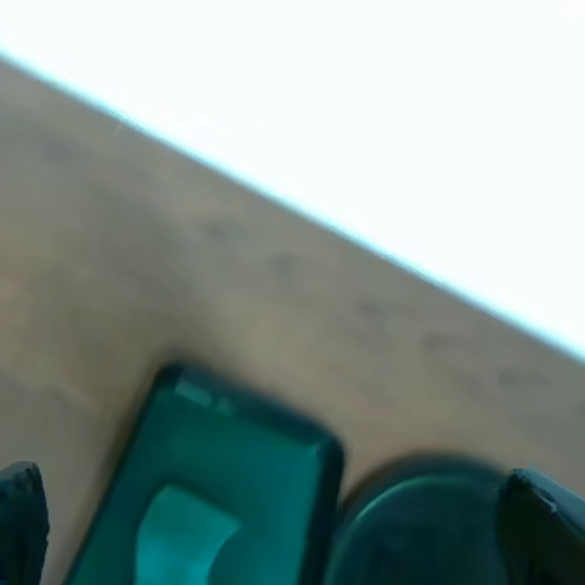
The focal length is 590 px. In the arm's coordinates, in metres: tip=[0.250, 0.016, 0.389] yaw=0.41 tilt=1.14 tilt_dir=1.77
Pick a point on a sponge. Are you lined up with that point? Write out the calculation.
Sponge: at (182, 541)
Going straight down, the gripper lands: below the image
Offset right in the image ≈ 0.089 m
Offset up in the image ≈ 0.078 m
Image right, in the arm's axes = (cos(yaw), sin(yaw)) = (cos(0.41), sin(0.41)) = (0.917, 0.399)
Image up, in the arm's axes = (-sin(yaw), cos(yaw)) = (-0.399, 0.917)
Move = offset right · image right + offset up · image up = 0.089 · (0.917, 0.399) + 0.078 · (-0.399, 0.917) = (0.050, 0.107) m
New position = tip + move = (0.250, 0.016) + (0.050, 0.107) = (0.300, 0.123) m
Distance to move = √(0.050² + 0.107²) = 0.118 m
Lined up (within 0.02 m)? 0.118 ≥ 0.02, so no
